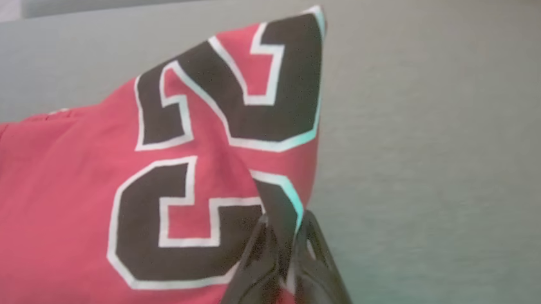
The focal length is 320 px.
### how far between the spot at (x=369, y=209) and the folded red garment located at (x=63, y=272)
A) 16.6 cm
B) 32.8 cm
A) 16.6 cm

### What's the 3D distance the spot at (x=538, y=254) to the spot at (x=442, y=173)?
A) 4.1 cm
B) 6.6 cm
B) 6.6 cm

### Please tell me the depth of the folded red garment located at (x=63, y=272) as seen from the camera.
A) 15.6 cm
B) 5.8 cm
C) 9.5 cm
A) 15.6 cm

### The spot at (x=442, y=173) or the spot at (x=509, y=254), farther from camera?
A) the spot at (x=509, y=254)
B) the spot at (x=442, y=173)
B) the spot at (x=442, y=173)

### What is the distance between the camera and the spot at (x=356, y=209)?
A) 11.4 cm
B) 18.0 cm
B) 18.0 cm

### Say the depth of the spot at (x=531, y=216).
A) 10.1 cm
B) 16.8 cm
B) 16.8 cm

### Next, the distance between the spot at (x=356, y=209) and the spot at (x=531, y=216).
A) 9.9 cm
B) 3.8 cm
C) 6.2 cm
A) 9.9 cm

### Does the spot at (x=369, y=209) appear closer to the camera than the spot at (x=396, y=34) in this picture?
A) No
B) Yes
B) Yes

